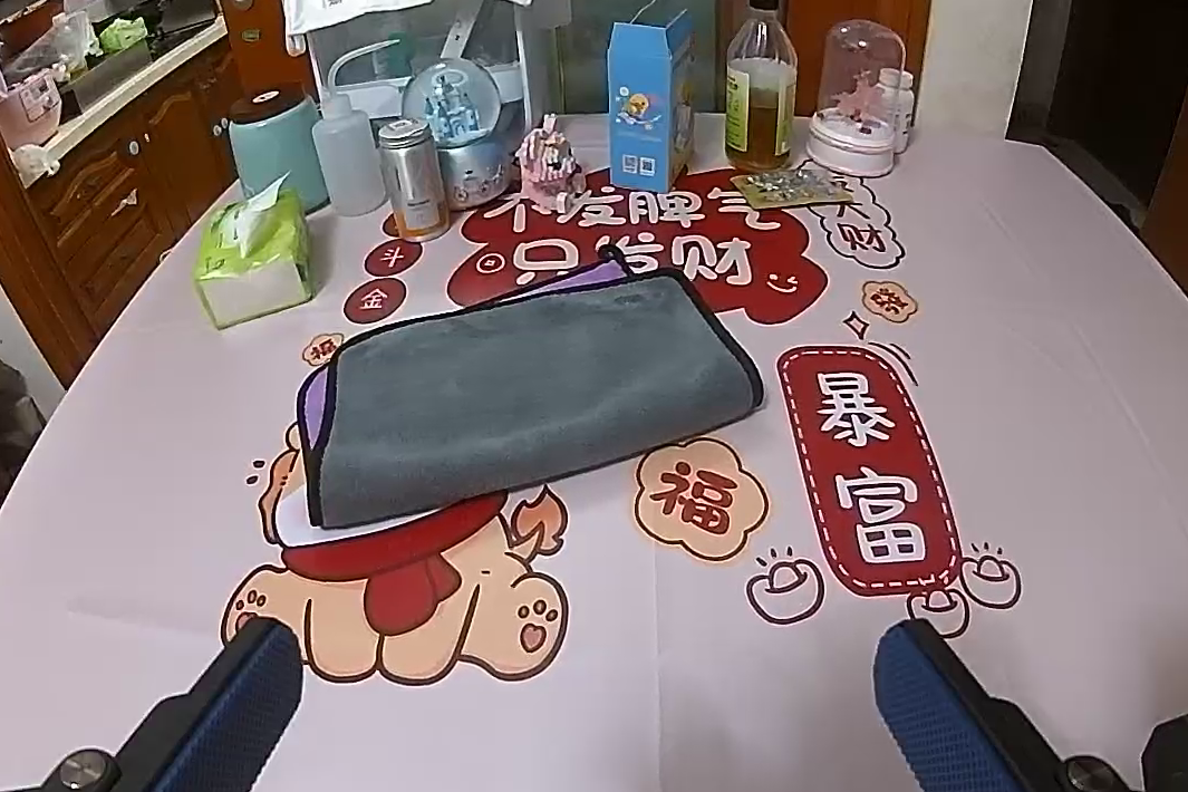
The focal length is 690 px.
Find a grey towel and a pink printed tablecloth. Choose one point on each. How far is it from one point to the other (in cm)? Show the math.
Grey towel: at (524, 392), depth ~ 47.1 cm
Pink printed tablecloth: at (1088, 389), depth ~ 45.7 cm
Offset in the image plane ~ 46.1 cm
Depth offset = 47.1 - 45.7 = 1.4 cm
Distance = sqrt(offset in the image plane**2 + depth offset**2) = sqrt(46.1**2 + 1.4**2) = 46.1 cm
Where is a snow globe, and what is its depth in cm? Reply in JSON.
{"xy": [463, 127], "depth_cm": 63.0}
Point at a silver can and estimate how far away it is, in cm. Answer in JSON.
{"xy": [413, 177], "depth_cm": 59.4}
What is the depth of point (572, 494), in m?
0.425
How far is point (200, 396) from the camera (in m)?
0.512
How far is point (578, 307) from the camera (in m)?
0.531
